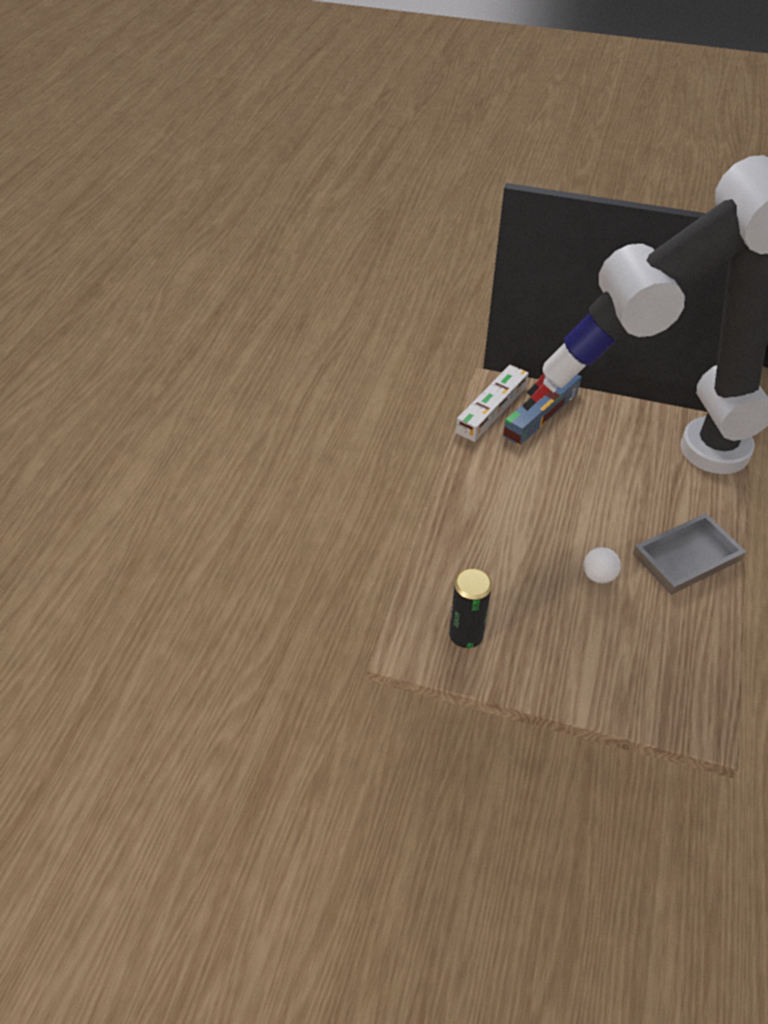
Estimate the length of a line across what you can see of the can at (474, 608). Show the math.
Physical span ≈ 5.0 cm
Edge pixels: (452, 606), (487, 610)
Span in pixels = √((487 − 452)² + (610 − 606)²) = 35 px
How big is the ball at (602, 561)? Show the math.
Physical span ≈ 5.5 cm
Edge pixels: (602, 547), (602, 582)
Span in pixels = 582 − 547 = 35 px
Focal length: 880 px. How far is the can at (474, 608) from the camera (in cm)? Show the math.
Distance = focal length × physical span ÷ span in pixels = 880 × 5.0 ÷ 35 = 125.7 cm
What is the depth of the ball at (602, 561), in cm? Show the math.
Distance = focal length × physical span ÷ span in pixels = 880 × 5.5 ÷ 35 = 138.3 cm
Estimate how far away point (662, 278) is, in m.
1.234
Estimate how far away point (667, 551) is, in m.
1.439
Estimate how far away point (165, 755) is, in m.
2.068
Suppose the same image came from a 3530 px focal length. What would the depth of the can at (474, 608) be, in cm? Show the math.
Distance = focal length × physical span ÷ span in pixels = 3530 × 5.0 ÷ 35 = 504.3 cm
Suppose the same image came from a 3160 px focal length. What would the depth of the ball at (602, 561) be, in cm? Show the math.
Distance = focal length × physical span ÷ span in pixels = 3160 × 5.5 ÷ 35 = 496.6 cm
